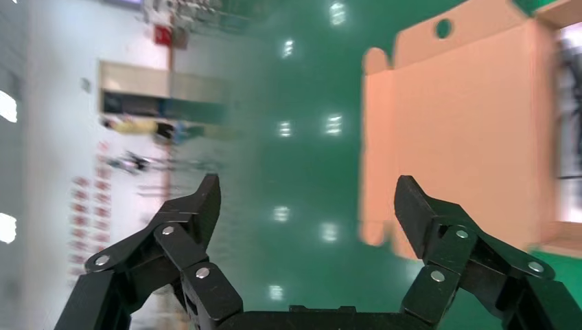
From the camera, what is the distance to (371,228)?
468 mm

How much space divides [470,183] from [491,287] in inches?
11.20

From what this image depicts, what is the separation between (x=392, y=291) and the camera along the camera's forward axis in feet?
1.51

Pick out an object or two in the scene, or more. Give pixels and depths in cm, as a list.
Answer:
- lid [467,124]: 35.1 cm

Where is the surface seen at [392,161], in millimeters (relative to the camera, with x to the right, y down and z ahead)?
(147, -10, 435)

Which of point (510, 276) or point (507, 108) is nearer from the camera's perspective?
point (510, 276)

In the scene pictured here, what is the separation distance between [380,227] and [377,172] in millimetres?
83

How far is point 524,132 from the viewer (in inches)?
12.04

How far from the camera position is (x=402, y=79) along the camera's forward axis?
0.42 m

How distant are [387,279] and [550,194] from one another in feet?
0.85

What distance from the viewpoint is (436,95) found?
38.1 centimetres

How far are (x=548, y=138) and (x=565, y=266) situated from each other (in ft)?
0.41

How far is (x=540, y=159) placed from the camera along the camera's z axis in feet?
0.95

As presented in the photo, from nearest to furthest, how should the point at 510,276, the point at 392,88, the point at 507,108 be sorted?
the point at 510,276 < the point at 507,108 < the point at 392,88

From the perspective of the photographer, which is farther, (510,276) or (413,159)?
(413,159)

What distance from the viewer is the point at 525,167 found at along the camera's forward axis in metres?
0.30

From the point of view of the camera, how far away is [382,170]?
1.472 ft

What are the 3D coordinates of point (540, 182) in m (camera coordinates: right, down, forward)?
(0.243, 0.014, 0.288)
